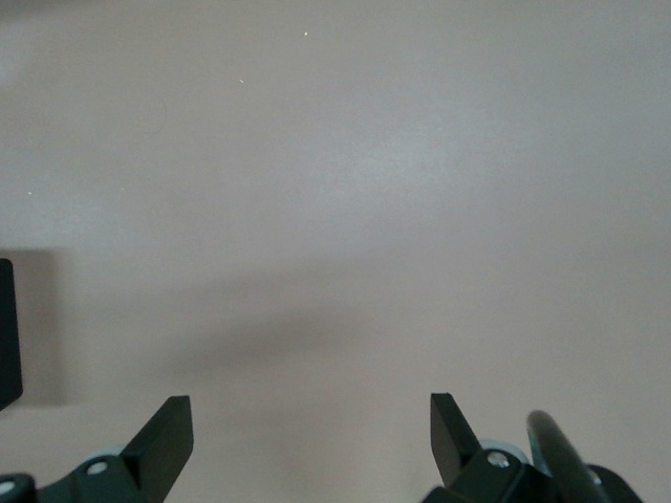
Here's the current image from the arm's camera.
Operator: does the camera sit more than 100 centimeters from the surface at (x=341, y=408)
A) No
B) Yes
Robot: A
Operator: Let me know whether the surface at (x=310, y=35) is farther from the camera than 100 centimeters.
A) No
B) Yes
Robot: A
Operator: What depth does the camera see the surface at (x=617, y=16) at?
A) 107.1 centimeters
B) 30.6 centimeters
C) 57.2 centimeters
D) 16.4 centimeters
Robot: C
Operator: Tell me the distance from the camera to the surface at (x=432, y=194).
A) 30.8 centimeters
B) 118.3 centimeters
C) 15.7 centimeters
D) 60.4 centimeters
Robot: D
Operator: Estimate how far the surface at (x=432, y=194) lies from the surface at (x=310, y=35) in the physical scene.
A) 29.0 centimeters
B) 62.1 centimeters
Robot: A
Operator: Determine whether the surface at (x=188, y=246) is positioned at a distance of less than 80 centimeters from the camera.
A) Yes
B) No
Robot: A
